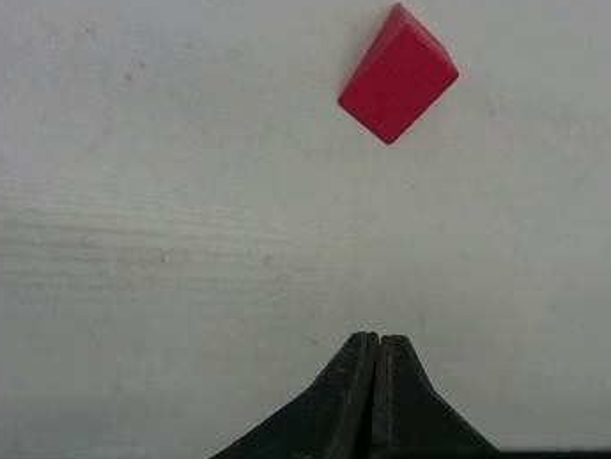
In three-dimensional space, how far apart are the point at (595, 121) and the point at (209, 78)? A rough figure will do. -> 21 cm.
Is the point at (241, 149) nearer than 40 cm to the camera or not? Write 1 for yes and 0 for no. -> 1
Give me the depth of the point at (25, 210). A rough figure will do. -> 23 cm.
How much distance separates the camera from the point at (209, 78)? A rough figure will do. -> 26 cm.
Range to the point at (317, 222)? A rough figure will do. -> 27 cm.
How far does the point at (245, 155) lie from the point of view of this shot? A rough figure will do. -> 26 cm.
